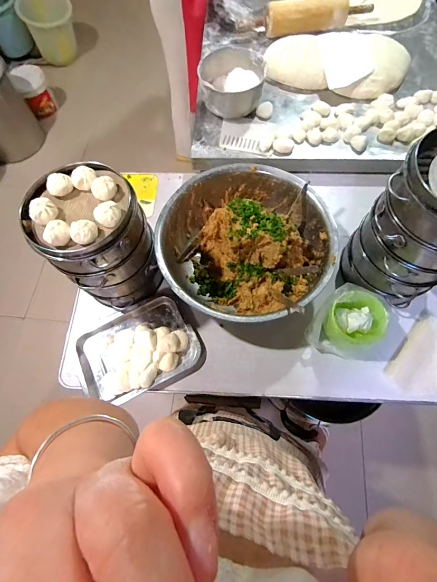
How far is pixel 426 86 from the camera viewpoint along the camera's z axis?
0.86m

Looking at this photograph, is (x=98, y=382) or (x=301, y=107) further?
(x=301, y=107)

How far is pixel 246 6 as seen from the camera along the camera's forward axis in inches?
40.28

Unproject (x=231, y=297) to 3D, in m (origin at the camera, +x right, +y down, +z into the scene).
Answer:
(0.029, 0.014, 0.683)

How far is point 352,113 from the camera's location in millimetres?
816

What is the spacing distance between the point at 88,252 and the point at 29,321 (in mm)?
1581

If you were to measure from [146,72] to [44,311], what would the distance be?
1706mm

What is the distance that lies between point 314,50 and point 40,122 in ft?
6.58

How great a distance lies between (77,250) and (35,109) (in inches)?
83.28

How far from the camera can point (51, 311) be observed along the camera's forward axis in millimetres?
1817

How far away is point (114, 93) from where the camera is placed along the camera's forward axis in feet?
6.77

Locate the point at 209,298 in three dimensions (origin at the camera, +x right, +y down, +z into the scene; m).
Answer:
(-0.021, 0.016, 0.689)

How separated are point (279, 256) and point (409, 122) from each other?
1.863 feet

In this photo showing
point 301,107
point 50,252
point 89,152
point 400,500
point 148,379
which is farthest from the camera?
point 89,152

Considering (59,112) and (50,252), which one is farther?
(59,112)

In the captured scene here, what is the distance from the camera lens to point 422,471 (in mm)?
1192

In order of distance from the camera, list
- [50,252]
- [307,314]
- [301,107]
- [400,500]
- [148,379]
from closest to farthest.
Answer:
[50,252]
[148,379]
[307,314]
[301,107]
[400,500]

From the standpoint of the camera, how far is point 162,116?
6.304ft

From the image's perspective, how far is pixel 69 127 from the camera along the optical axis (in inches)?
78.52

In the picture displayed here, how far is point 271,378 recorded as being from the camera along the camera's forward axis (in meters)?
0.62

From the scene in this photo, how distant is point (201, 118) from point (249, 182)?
27.7cm

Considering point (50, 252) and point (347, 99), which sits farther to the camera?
point (347, 99)

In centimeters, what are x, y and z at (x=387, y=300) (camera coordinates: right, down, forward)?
(35.7, 2.1, 63.4)
